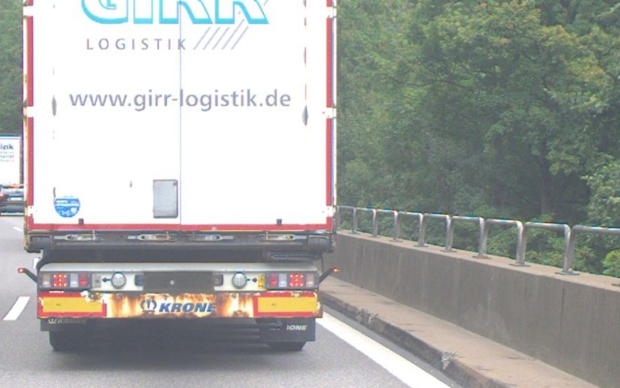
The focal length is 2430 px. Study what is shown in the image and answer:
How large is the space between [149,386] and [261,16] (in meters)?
3.01

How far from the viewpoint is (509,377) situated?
17.9 meters

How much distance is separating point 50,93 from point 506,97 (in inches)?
1424

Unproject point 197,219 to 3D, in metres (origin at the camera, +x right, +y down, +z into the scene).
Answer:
(-0.89, 0.20, 19.20)

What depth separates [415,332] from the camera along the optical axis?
2447cm

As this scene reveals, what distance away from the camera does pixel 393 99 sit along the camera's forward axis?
70116 millimetres

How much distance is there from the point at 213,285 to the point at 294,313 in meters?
0.71

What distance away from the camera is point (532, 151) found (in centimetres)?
5967

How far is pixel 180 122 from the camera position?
19.2m

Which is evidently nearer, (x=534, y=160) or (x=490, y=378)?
(x=490, y=378)

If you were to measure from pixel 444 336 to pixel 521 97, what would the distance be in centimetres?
3214

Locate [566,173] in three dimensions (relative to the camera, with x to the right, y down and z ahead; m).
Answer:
(5.99, -0.47, 57.10)

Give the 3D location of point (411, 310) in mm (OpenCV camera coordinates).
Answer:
(1170, 1324, 27981)

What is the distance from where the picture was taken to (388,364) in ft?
70.1

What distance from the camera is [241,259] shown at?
22.8 meters

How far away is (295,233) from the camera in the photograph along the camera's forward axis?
19.2 meters

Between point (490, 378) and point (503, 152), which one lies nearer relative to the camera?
point (490, 378)

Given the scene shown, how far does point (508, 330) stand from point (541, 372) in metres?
3.93

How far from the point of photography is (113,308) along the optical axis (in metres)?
19.4

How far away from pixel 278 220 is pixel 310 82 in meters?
1.11
